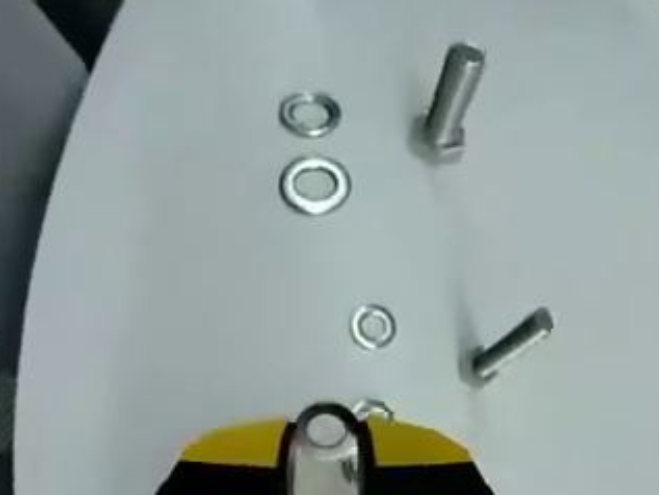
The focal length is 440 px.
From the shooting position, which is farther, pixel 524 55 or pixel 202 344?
pixel 524 55

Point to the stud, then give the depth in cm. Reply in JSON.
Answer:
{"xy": [447, 100], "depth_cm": 20.7}

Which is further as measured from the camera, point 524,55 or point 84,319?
point 524,55

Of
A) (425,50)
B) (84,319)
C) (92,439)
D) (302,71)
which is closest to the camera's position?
(92,439)

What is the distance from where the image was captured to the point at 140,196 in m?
0.214

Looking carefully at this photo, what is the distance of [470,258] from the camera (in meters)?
0.211

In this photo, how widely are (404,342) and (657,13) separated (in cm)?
64.0

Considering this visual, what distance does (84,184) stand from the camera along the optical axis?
21.5 centimetres

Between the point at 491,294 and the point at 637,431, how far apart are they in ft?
0.367

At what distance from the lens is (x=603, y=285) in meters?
0.209

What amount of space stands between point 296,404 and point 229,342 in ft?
0.127

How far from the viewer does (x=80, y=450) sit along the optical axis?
150 millimetres

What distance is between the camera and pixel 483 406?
0.176 m

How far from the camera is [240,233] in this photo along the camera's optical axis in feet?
0.683

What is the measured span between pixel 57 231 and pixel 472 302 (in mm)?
213

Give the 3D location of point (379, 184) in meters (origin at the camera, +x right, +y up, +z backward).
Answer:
(0.026, 0.033, -0.229)

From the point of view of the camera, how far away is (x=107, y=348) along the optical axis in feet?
0.570

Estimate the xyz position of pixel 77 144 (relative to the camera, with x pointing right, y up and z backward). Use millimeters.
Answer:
(-151, 61, -229)
